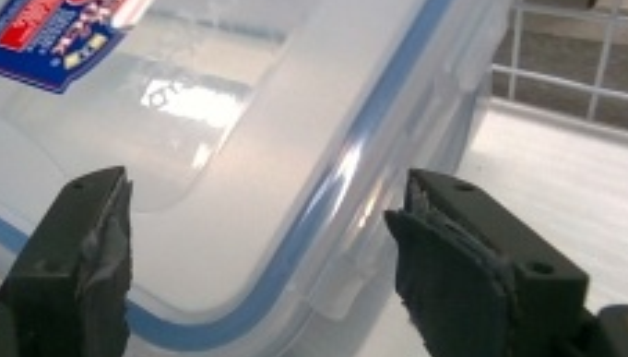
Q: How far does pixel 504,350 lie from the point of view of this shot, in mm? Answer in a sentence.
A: Relative to the camera, pixel 504,350 sits at a depth of 86 millimetres.
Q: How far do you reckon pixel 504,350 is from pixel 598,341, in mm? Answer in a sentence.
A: distance from pixel 504,350 to pixel 598,341 is roughly 12 millimetres
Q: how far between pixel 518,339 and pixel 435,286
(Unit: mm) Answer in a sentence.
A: The 3D distance between pixel 518,339 and pixel 435,286 comes to 23 millimetres.
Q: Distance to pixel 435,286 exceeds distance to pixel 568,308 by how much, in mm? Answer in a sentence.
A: The difference in camera distance, pixel 435,286 minus pixel 568,308, is 22 millimetres.
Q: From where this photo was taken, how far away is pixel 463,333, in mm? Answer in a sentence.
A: From the viewpoint of this photo, pixel 463,333 is 96 millimetres away.
